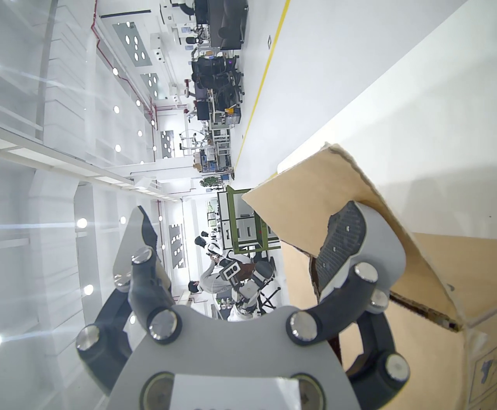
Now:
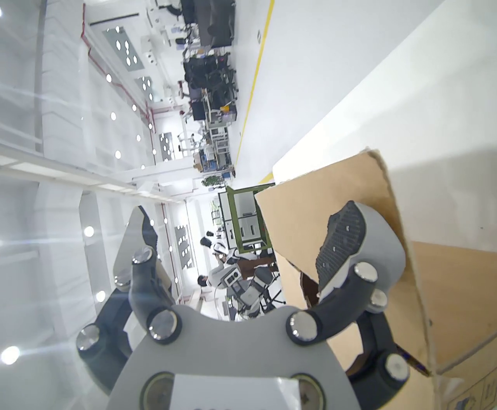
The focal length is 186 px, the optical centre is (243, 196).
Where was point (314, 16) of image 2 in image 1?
[325, 26]
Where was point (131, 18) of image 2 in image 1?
[142, 13]
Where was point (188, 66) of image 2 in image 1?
[196, 66]
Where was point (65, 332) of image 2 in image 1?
[49, 324]
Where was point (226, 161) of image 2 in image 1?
[226, 163]
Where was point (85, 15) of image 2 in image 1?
[97, 7]
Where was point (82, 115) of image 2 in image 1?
[86, 105]
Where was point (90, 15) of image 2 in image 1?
[101, 8]
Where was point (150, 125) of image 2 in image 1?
[152, 122]
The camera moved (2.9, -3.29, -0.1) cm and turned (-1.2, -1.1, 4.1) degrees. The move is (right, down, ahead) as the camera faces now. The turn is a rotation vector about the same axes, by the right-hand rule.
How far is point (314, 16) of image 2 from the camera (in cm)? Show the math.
Same point in image 1: (325, 26)
Lens distortion: too large to triangulate
Depth by eye ≈ 122.5 cm
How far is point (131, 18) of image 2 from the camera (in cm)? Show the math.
Same point in image 1: (142, 13)
Lens distortion: too large to triangulate
Depth by eye ≈ 410.2 cm
